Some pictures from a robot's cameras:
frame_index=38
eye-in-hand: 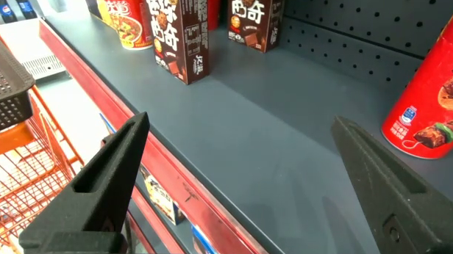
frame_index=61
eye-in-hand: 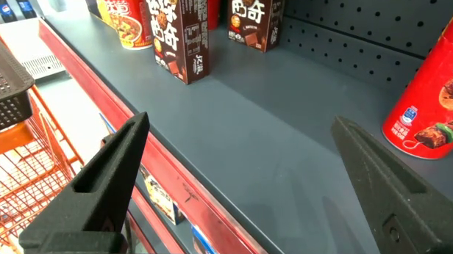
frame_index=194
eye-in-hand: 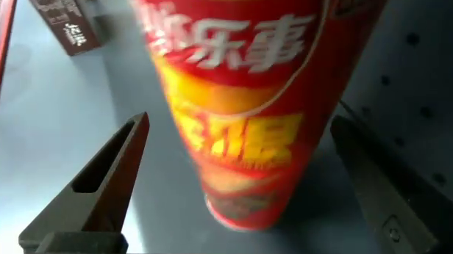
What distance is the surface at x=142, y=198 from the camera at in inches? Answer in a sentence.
Relative to the camera, the surface at x=142, y=198 sits at a depth of 8.3 inches.

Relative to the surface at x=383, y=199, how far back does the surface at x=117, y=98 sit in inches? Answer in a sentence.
Along the viewing axis, the surface at x=117, y=98 lies beyond the surface at x=383, y=199 by 7.5 inches.

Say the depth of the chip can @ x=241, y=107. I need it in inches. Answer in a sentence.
The chip can @ x=241, y=107 appears at a camera distance of 2.7 inches.

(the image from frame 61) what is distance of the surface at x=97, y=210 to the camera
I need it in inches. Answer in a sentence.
The camera is separated from the surface at x=97, y=210 by 2.8 inches.

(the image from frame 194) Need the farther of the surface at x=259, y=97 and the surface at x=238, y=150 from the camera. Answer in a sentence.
From the camera's viewpoint, the farther of the surface at x=259, y=97 and the surface at x=238, y=150 is the surface at x=238, y=150.

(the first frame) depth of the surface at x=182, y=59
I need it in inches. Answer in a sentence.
The picture puts the surface at x=182, y=59 at a depth of 13.8 inches.

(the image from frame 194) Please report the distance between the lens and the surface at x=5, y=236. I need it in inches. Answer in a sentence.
Looking through the camera, the surface at x=5, y=236 is about 7.7 inches away.

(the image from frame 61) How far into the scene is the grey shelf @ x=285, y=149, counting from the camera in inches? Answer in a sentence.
The z-distance from the camera to the grey shelf @ x=285, y=149 is 10.9 inches.

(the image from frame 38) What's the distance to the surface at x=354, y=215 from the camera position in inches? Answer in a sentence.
Along the camera's viewing axis, the surface at x=354, y=215 is 8.7 inches out.

